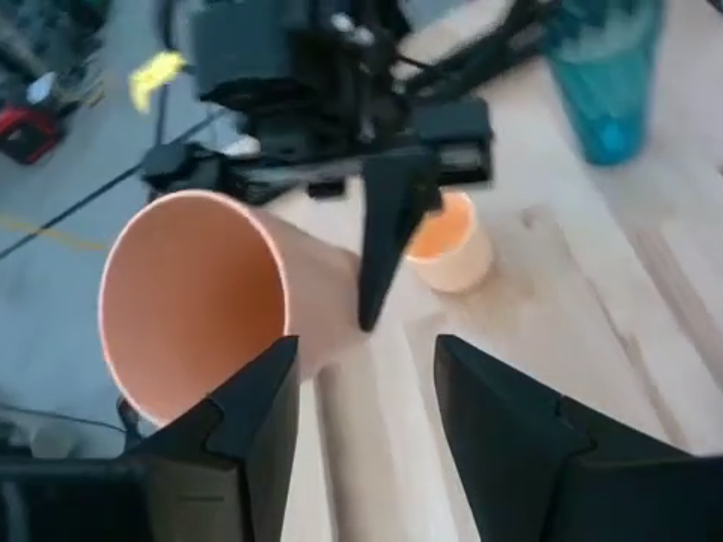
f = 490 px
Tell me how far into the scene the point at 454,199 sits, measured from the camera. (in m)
approx. 0.498 m
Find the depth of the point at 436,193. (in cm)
approx. 23.3 cm
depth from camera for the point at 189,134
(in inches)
approx. 107.2 in
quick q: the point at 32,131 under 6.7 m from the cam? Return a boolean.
true
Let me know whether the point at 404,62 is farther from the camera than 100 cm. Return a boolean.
false
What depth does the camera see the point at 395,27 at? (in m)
approx. 0.767 m
